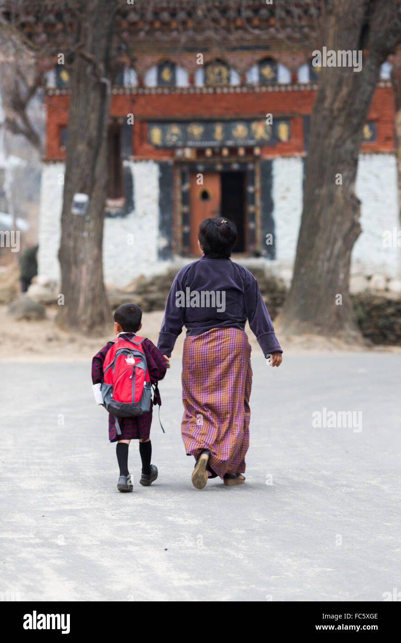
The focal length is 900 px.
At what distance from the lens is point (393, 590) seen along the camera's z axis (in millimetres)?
3678

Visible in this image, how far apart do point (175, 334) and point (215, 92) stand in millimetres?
17692

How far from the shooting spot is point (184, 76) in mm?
22703

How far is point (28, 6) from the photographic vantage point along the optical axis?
19969 millimetres

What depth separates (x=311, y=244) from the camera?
1558cm

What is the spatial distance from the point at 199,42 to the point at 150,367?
18.4 meters

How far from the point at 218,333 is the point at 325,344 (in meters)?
9.39

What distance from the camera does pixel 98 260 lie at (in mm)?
16156

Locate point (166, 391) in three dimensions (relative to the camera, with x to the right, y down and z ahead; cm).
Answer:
(-39, 82, 1052)

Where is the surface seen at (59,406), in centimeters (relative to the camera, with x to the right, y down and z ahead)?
(-146, 88, 934)

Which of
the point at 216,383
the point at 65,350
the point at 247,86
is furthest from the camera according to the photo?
the point at 247,86

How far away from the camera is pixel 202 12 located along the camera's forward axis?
2123 centimetres

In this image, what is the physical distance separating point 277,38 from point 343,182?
27.6ft

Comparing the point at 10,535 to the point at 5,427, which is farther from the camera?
the point at 5,427

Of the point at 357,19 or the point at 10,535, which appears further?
the point at 357,19

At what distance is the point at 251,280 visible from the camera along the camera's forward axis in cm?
595

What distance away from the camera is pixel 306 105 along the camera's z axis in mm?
22547

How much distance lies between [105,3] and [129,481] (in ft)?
40.5

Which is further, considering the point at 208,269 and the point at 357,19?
the point at 357,19

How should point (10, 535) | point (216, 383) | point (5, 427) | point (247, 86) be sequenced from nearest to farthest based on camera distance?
1. point (10, 535)
2. point (216, 383)
3. point (5, 427)
4. point (247, 86)

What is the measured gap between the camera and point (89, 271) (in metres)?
16.0

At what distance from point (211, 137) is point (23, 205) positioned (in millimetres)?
42714

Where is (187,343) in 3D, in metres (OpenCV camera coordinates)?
(-0.08, 0.14, 5.89)
